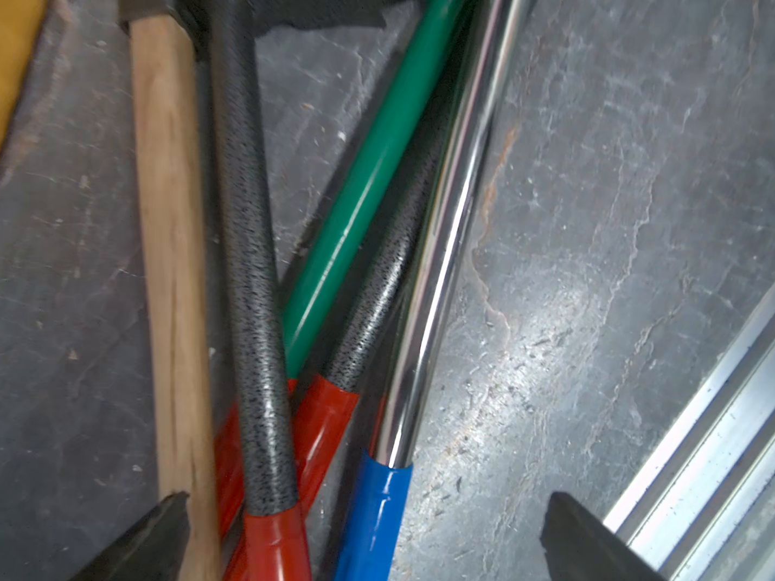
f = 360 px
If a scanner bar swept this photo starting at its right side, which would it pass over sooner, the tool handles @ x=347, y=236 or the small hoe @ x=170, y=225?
The tool handles
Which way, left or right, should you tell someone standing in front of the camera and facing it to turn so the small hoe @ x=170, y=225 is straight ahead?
Right
